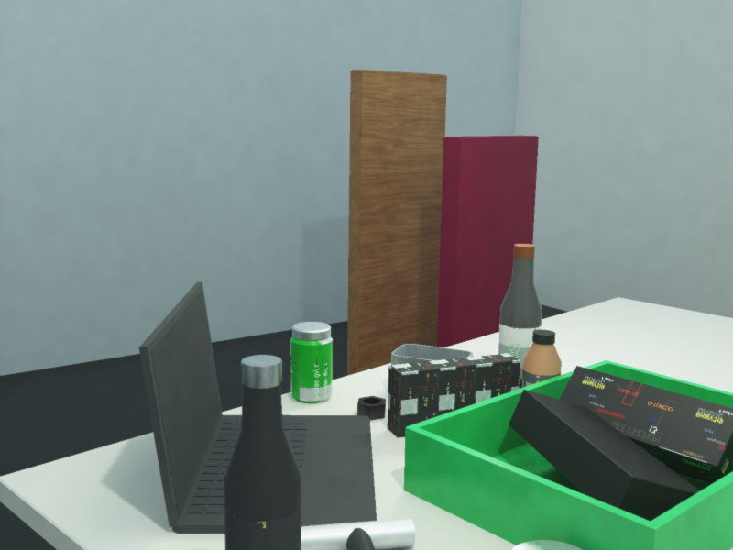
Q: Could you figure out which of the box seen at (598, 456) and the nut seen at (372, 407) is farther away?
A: The nut.
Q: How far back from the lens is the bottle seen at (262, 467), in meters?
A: 0.619 metres.
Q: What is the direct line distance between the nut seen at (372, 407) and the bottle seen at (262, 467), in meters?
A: 0.527 metres.
